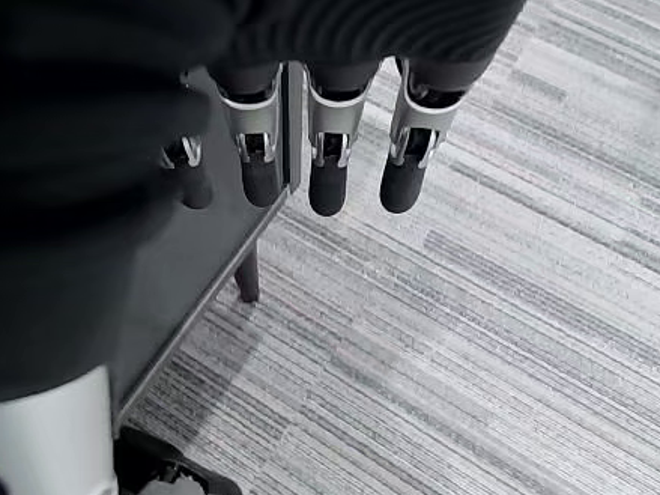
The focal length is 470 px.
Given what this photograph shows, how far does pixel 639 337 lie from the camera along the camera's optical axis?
0.62 metres

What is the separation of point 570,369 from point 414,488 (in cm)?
24.3

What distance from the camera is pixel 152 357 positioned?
286mm

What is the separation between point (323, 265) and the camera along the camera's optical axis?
0.62m

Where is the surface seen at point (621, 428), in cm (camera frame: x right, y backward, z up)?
(34.0, -56.4, -21.2)

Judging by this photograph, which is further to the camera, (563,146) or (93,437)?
(563,146)

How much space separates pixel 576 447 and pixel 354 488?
26.2 cm

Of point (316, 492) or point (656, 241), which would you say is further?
point (656, 241)

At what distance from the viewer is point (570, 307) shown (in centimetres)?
62.6

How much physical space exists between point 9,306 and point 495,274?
2.086 feet

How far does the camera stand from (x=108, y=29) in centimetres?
5.1

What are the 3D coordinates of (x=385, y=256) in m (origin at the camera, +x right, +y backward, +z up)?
(0.073, -0.638, -0.013)

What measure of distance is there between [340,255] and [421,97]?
1.692 feet

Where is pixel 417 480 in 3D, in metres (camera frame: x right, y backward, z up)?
(0.098, -0.514, -0.261)

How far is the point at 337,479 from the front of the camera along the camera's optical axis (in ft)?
1.66

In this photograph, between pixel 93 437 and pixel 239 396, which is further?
pixel 239 396

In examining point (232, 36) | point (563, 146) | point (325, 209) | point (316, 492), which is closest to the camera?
point (232, 36)

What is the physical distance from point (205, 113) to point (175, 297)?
233 mm

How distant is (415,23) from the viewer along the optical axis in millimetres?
75

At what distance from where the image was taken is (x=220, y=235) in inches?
12.07

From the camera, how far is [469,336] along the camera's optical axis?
1.957 ft

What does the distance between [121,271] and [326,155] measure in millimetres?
113

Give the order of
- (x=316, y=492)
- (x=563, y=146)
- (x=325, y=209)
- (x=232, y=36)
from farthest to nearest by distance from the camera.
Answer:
(x=563, y=146)
(x=316, y=492)
(x=325, y=209)
(x=232, y=36)
